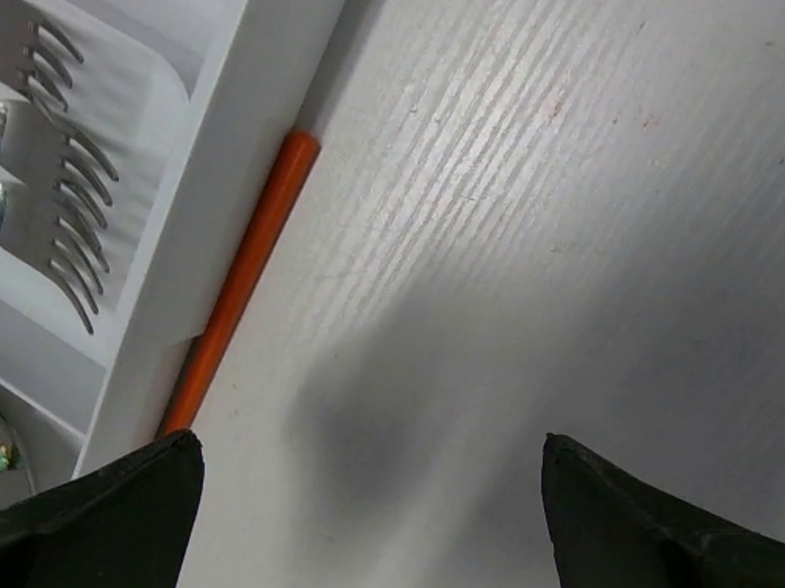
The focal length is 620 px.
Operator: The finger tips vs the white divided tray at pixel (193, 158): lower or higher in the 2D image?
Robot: lower
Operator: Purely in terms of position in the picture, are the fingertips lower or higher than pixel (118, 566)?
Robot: higher
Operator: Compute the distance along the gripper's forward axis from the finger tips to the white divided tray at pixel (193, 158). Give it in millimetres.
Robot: 39 mm
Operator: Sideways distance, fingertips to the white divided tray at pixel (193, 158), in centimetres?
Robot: left by 3.8 cm
